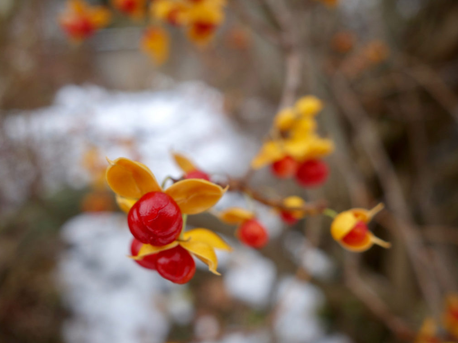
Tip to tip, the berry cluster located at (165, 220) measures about 0.7 inches.
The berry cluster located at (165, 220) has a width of 0.5 inches.
